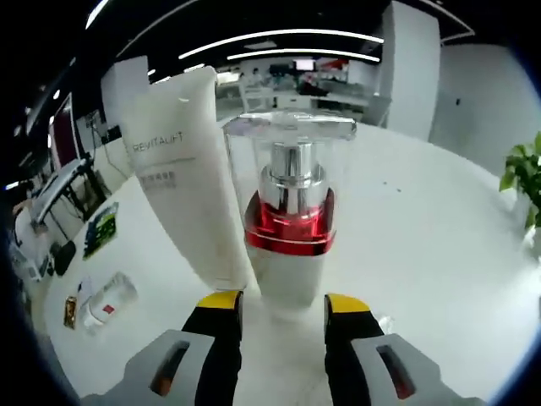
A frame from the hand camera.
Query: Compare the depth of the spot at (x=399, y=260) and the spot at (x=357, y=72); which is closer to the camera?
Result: the spot at (x=399, y=260)
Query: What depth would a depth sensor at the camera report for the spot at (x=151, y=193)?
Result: approx. 0.076 m
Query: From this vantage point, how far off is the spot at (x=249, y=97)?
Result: approx. 1.573 m
